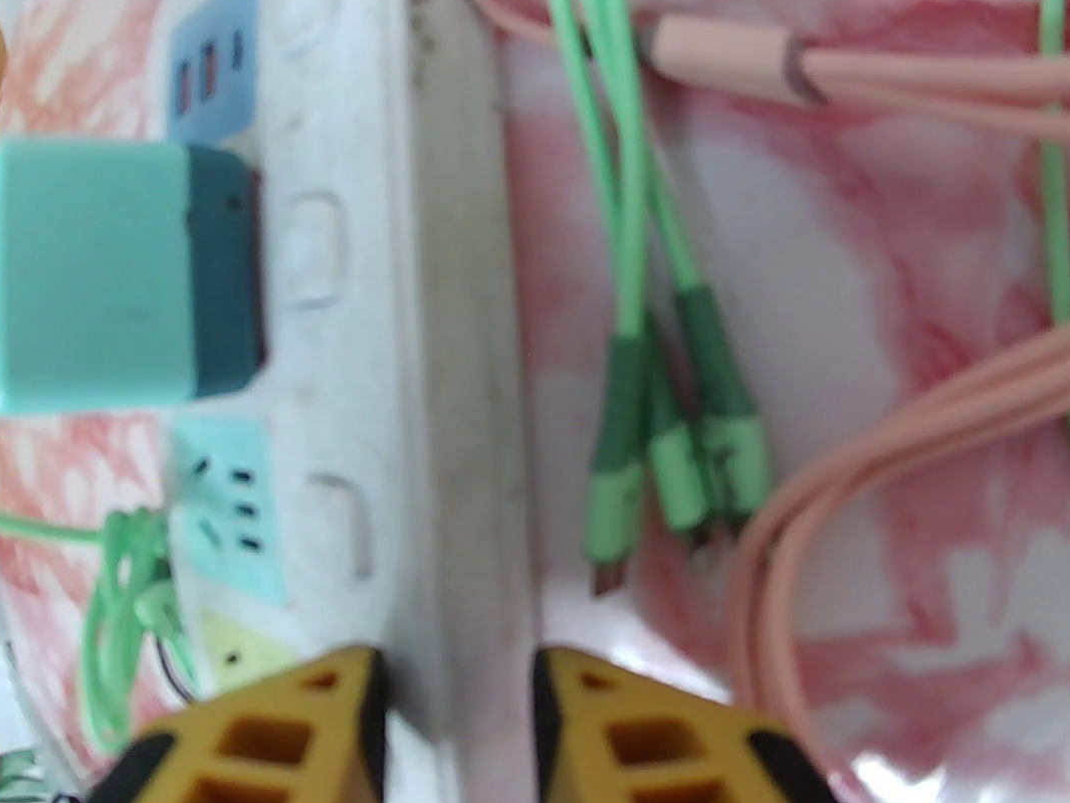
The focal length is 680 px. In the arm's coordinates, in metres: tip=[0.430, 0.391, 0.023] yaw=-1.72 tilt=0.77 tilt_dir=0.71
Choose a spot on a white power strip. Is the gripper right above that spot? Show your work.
White power strip: at (346, 499)
Where the gripper would land: (479, 685)
Error right in the picture ≈ -0.017 m
Error up in the picture ≈ 0.028 m
Picture right, in the arm's axes = (cos(yaw), sin(yaw)) = (cos(-1.72), sin(-1.72)) = (-0.149, -0.989)
Picture up, in the arm's axes = (-sin(yaw), cos(yaw)) = (0.989, -0.149)
Move = error right × picture right + error up × picture up = -0.017 × (-0.149, -0.989) + 0.028 × (0.989, -0.149) = (0.030, 0.013) m
Goal = tip + move = (0.430, 0.391) + (0.030, 0.013) = (0.460, 0.404) m
Distance to move = √(0.030² + 0.013²) = 0.033 m
Lined up (within 0.02 m)? 0.033 ≥ 0.02, so no
